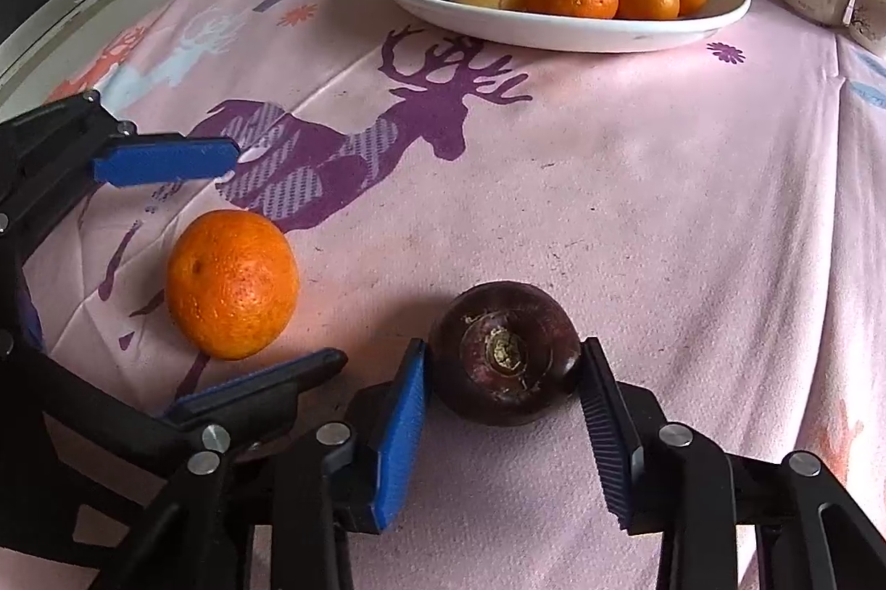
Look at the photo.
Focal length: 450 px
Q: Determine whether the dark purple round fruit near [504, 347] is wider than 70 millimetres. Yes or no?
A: no
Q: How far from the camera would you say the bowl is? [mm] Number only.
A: 188
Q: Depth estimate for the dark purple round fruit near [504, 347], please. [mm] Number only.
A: 112
